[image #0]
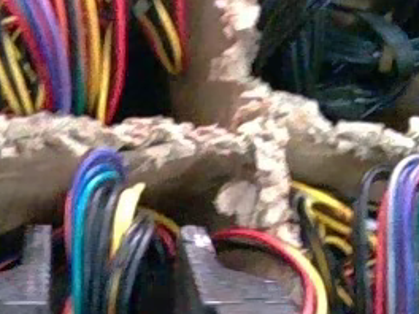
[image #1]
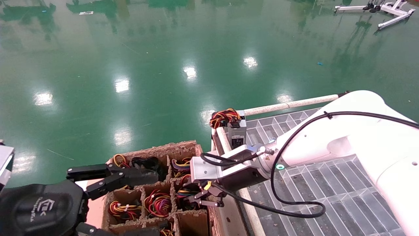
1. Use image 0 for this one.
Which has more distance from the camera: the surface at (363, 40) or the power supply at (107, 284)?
surface at (363, 40)
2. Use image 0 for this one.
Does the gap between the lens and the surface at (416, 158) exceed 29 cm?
No
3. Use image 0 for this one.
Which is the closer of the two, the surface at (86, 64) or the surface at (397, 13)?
surface at (86, 64)
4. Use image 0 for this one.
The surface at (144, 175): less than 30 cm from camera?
Yes
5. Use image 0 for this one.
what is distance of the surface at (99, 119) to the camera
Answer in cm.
18.1
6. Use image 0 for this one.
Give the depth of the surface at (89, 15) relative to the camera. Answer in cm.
17.0
